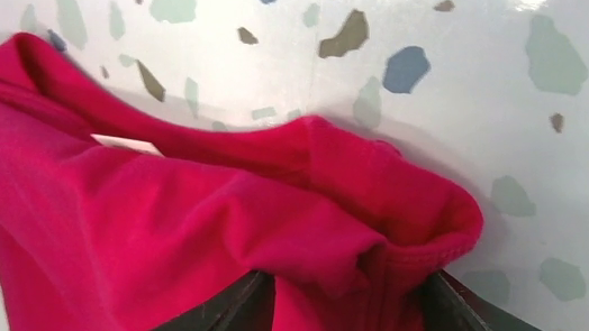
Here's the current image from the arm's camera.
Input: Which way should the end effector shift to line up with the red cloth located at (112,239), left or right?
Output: left
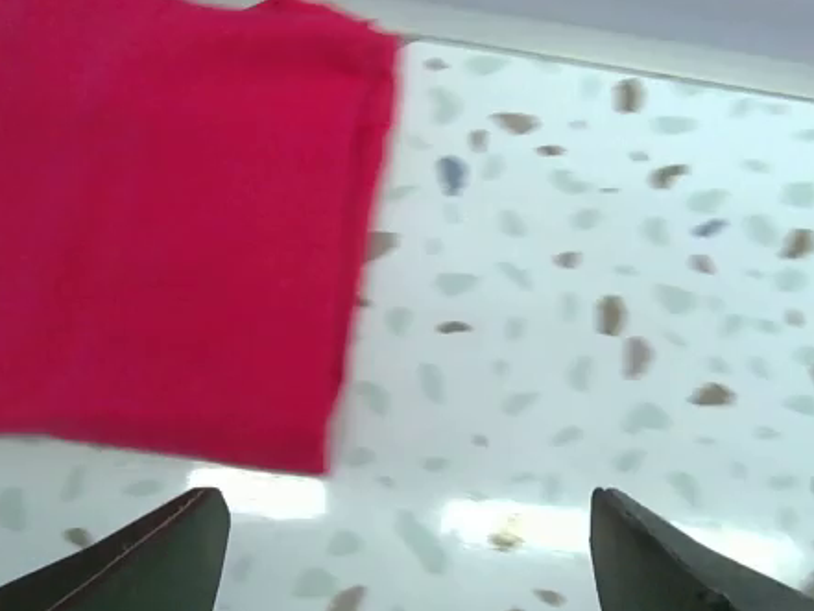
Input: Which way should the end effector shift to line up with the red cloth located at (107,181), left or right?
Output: left
